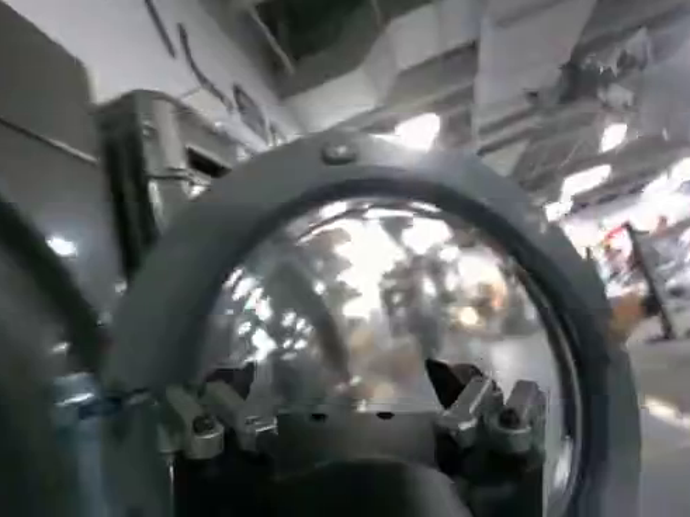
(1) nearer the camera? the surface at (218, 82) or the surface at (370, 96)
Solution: The nearer one is the surface at (218, 82).
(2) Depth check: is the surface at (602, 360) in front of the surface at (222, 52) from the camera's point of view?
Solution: Yes.
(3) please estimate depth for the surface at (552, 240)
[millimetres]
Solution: It's about 530 millimeters away.
